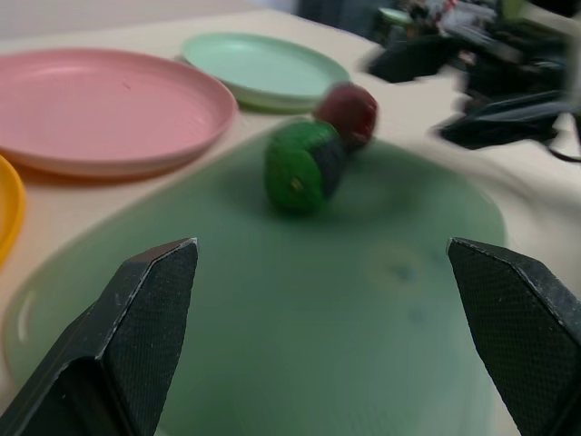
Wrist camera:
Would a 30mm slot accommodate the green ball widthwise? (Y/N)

N

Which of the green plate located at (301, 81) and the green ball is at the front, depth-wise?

the green ball

